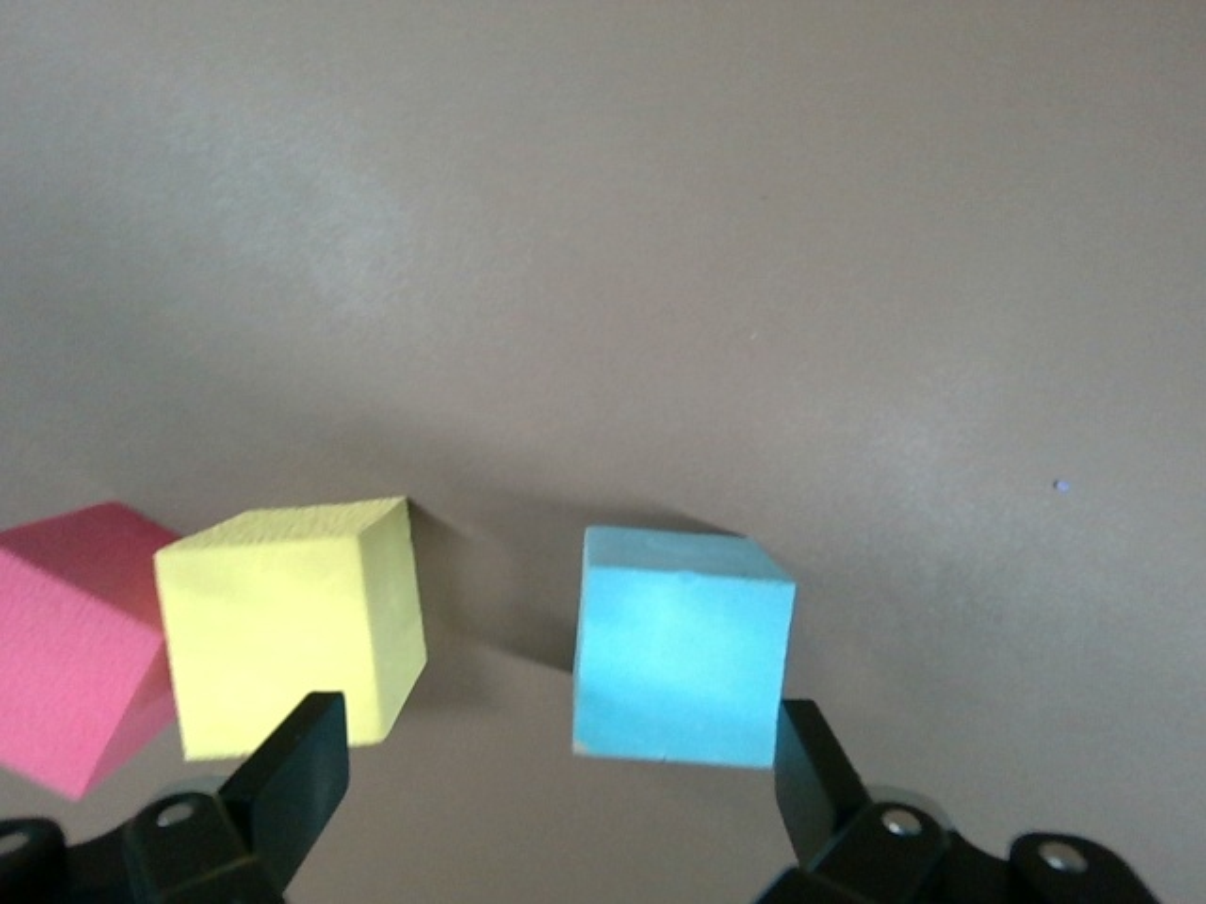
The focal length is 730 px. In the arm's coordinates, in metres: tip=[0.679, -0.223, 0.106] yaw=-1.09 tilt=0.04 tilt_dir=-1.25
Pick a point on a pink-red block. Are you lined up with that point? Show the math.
Pink-red block: pixel (66, 639)
Going straight down, the gripper lands at: (570, 598)
Gap right in the picture ≈ -0.145 m
Gap up in the picture ≈ 0.009 m (measured in the arm's xy plane; from this camera angle, the point appears below the landing spot)
Picture right, in the arm's axes = (cos(yaw), sin(yaw)) = (cos(-1.09), sin(-1.09)) = (0.462, -0.887)
Picture up, in the arm's axes = (-sin(yaw), cos(yaw)) = (0.887, 0.462)
Move = gap right × picture right + gap up × picture up = -0.145 × (0.462, -0.887) + 0.009 × (0.887, 0.462) = (-0.059, 0.133) m
Goal = tip + move = (0.679, -0.223) + (-0.059, 0.133) = (0.620, -0.090) m
Length of the move = √((-0.059)² + 0.133²) = 0.145 m
Lined up (within 0.02 m)? 0.145 ≥ 0.02, so no
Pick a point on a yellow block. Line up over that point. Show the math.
Yellow block: pixel (293, 633)
Going straight down, the gripper lands at: (570, 598)
Gap right in the picture ≈ -0.079 m
Gap up in the picture ≈ 0.009 m (measured in the arm's xy plane; from this camera angle, the point appears below the landing spot)
Picture right, in the arm's axes = (cos(yaw), sin(yaw)) = (cos(-1.09), sin(-1.09)) = (0.462, -0.887)
Picture up, in the arm's axes = (-sin(yaw), cos(yaw)) = (0.887, 0.462)
Move = gap right × picture right + gap up × picture up = -0.079 × (0.462, -0.887) + 0.009 × (0.887, 0.462) = (-0.029, 0.074) m
Goal = tip + move = (0.679, -0.223) + (-0.029, 0.074) = (0.650, -0.149) m
Length of the move = √((-0.029)² + 0.074²) = 0.079 m
Already lined up (within 0.02 m)? 0.079 ≥ 0.02, so no
